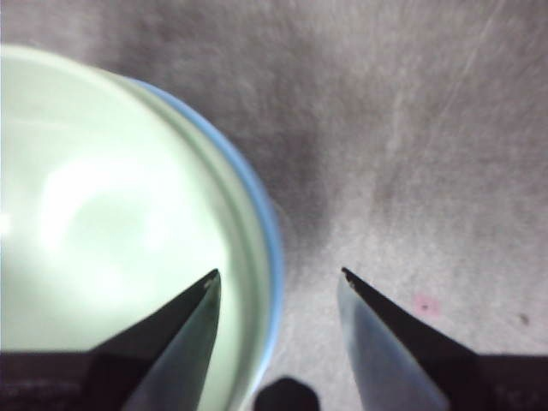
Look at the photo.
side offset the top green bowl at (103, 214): Left by 0.08m.
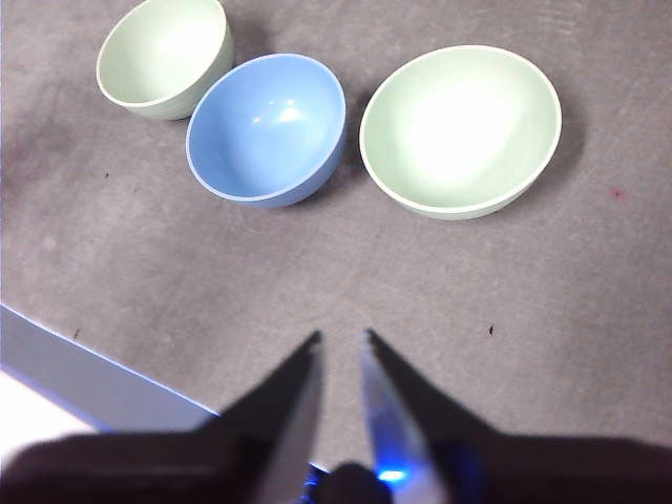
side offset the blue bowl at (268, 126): Left by 0.07m.
